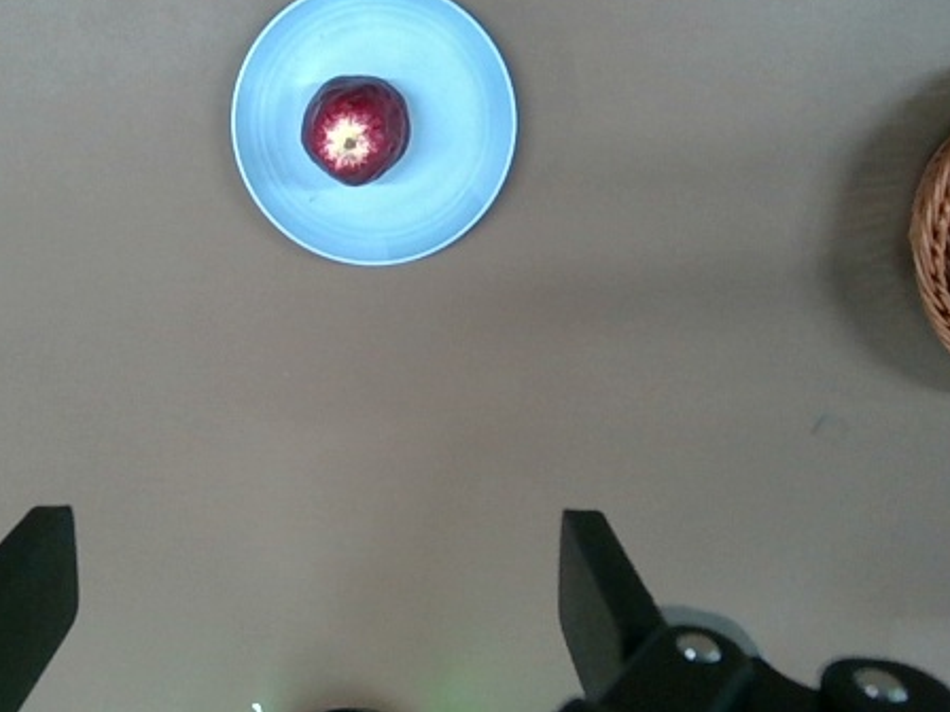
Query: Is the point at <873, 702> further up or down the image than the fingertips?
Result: The point at <873, 702> is further down in the image.
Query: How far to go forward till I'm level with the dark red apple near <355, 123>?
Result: That'd be 36.5 centimeters.
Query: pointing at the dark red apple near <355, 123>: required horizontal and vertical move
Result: Approximately 0.1 centimeters right and 10.9 centimeters up.
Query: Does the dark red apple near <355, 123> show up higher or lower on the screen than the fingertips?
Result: In the picture, the dark red apple near <355, 123> appears higher than the fingertips.
